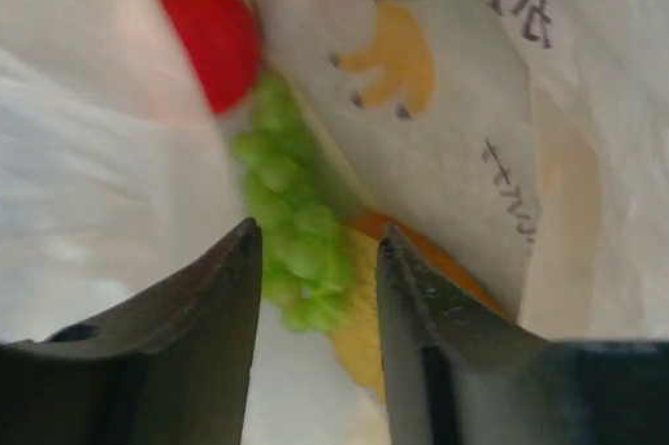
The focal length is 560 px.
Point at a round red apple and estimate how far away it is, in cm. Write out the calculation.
Location: (211, 40)
Edges: (186, 52), (256, 19)
Size in the image = √((256 − 186)² + (52 − 19)²) = 77 px
Physical size ≈ 3.9 cm
Distance from the camera = focal length × physical size ÷ size in the image = 560 × 3.9 ÷ 77 = 28.4 cm
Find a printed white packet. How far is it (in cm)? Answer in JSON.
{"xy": [417, 113], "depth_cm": 27.2}
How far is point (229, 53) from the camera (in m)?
0.280
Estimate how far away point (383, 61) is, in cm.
27.3
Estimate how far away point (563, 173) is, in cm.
23.7
